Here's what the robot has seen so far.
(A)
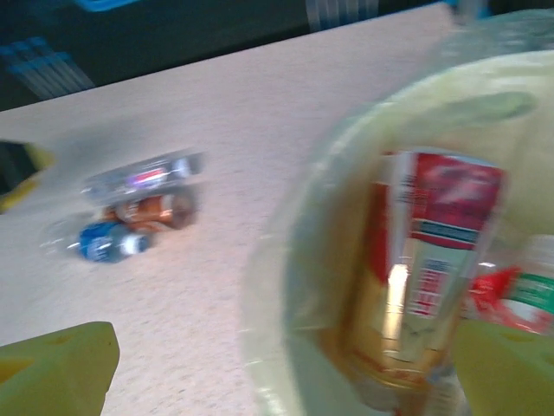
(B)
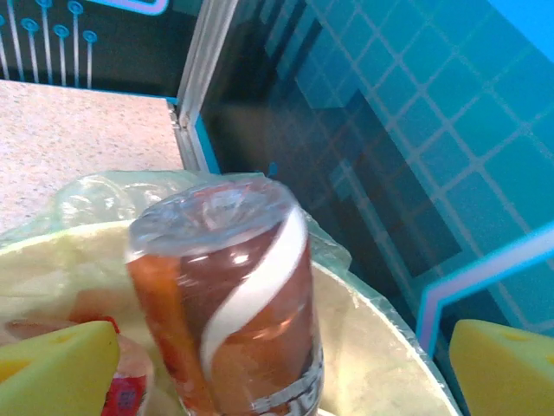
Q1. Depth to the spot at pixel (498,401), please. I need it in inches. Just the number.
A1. 3.0

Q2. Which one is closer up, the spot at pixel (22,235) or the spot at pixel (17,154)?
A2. spot at pixel (22,235)

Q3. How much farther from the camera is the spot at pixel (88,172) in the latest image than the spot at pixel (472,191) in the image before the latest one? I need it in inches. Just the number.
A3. 11.4

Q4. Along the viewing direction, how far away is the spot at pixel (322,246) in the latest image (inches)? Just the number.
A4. 6.8

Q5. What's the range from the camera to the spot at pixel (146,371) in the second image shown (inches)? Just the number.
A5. 5.5

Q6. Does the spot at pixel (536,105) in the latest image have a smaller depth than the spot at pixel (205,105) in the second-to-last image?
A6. yep

